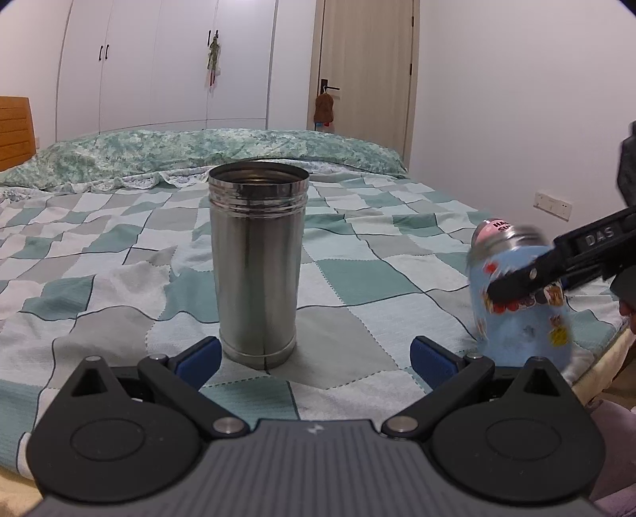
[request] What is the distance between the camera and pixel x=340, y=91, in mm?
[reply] 2013 mm.
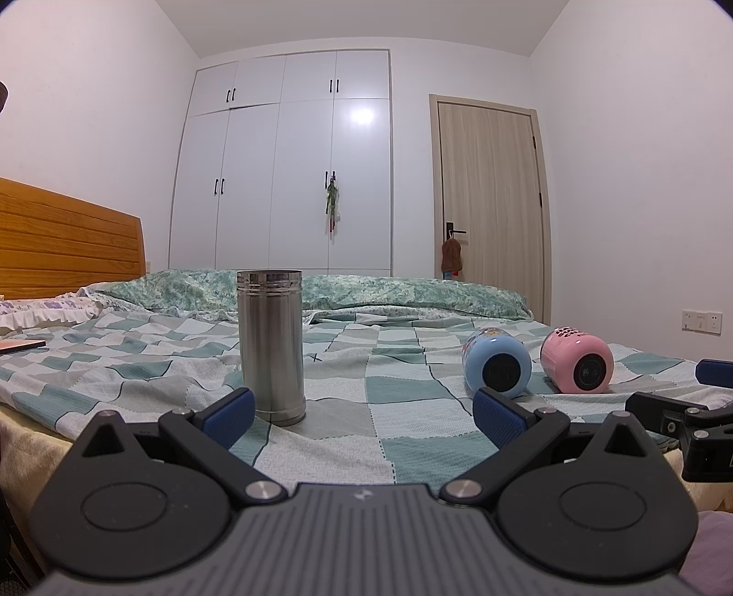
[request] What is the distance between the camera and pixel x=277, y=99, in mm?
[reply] 2309 mm.
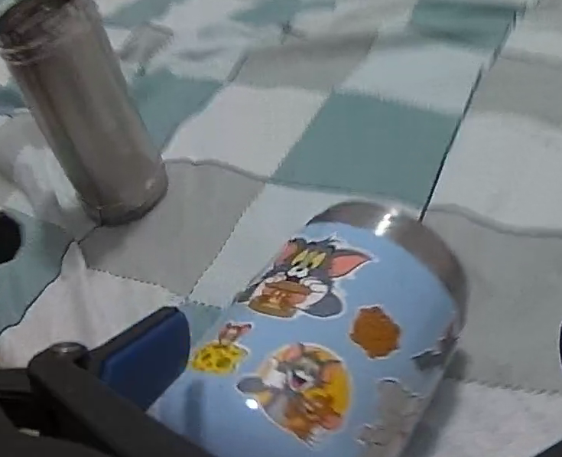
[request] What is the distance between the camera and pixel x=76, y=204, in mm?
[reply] 376 mm.
